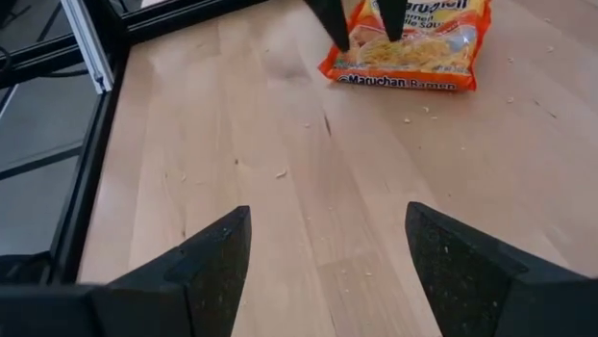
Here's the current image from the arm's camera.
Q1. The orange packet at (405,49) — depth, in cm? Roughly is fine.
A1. 29 cm

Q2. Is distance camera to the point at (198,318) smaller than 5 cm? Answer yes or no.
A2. No

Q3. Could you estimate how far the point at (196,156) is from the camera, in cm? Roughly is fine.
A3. 29 cm

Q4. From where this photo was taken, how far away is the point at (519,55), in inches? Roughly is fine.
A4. 11 in

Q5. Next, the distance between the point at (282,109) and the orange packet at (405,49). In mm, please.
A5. 128 mm

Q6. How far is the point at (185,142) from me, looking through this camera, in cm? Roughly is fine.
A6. 31 cm

